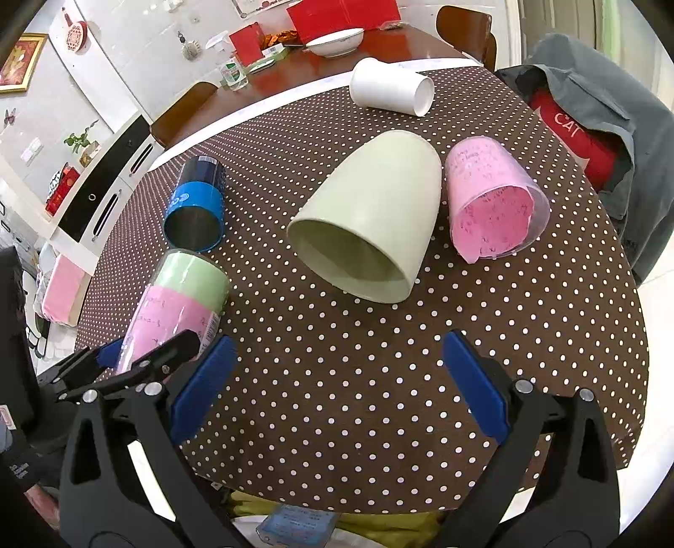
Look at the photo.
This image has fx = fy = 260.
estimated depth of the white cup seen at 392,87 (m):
0.245
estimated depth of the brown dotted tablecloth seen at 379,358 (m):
0.154
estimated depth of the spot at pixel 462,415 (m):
0.119
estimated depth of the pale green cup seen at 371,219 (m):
0.119
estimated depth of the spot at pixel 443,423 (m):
0.120
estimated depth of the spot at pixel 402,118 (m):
0.276
